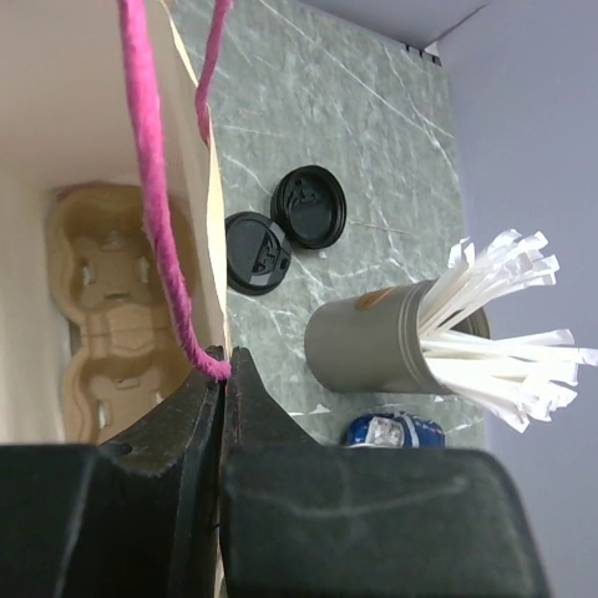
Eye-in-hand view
Question: Farther one, the brown cup carrier or the black lid at x=308, y=199?
A: the black lid
B: the brown cup carrier
Answer: A: the black lid

Question: How wide must the gripper open to fit around the black lid at x=308, y=199?
A: 0.092 m
B: 0.188 m
C: 0.022 m
D: 0.045 m
Answer: A: 0.092 m

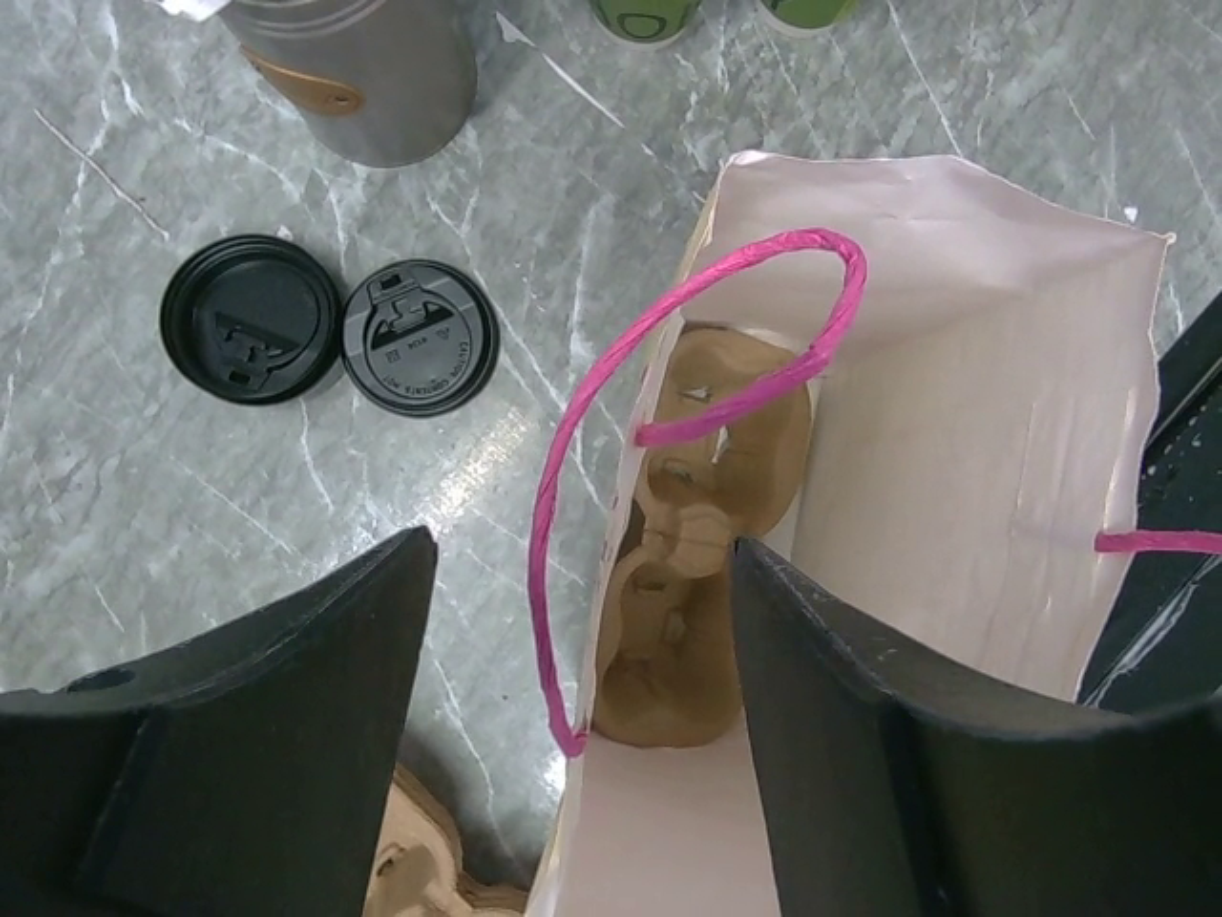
Question: Farther one, the paper bag or the black lid at x=249, y=304?
A: the black lid
B: the paper bag
Answer: A: the black lid

